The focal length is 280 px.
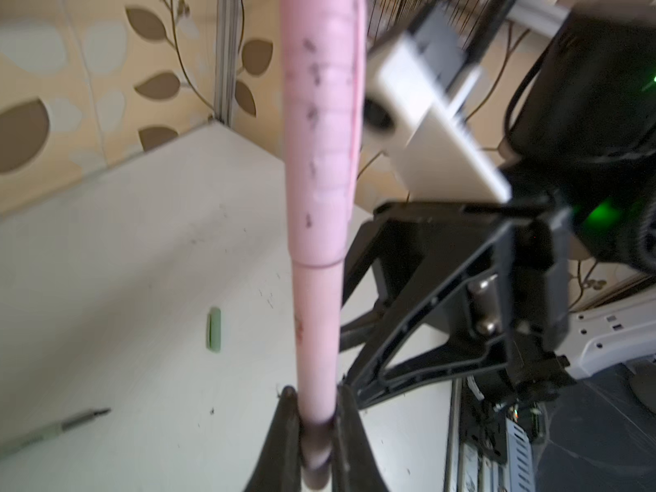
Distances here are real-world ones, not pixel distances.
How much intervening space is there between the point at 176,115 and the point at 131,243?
0.332 meters

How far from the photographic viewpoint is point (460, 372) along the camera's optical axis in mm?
142

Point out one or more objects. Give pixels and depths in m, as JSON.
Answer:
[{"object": "pale green cap", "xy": [214, 331], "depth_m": 0.374}, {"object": "pale green pen", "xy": [22, 443], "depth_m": 0.252}, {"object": "pink pen cap", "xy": [320, 128], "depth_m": 0.044}]

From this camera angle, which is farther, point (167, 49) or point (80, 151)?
point (167, 49)

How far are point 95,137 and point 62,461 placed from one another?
455 mm

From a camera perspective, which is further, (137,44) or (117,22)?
(137,44)

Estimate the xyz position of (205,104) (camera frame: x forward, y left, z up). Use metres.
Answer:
(0.666, 0.305, 0.328)

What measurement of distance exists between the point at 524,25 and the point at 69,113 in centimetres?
71.3

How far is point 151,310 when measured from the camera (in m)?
0.367

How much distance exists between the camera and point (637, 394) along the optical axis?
564mm

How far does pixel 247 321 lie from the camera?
40.4cm

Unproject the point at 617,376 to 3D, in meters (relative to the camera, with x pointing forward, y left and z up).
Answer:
(0.584, -0.592, -0.251)

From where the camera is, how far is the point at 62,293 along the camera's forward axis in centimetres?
34.3

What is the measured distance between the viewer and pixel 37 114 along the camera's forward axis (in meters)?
0.378

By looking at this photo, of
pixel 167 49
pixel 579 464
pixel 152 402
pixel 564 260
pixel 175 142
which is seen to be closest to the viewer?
pixel 564 260

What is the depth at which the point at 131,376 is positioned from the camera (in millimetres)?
315

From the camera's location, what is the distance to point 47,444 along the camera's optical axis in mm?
259

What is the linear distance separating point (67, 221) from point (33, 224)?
3.8 cm
